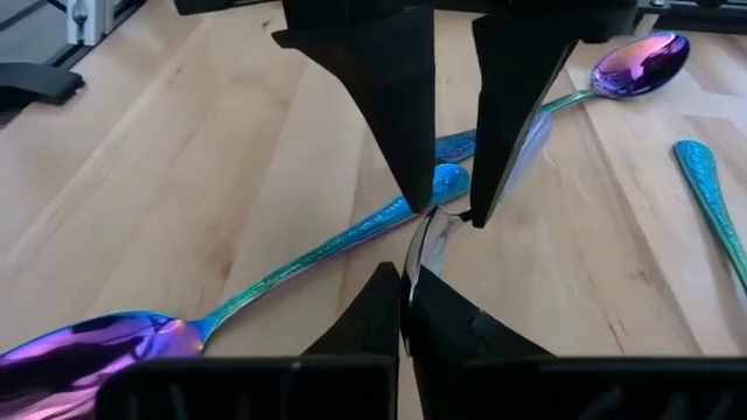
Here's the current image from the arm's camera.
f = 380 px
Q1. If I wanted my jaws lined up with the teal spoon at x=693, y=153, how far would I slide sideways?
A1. 6.7 in right

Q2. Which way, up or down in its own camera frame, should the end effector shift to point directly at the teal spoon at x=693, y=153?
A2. Up

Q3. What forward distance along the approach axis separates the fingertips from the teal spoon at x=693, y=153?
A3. 4.5 in

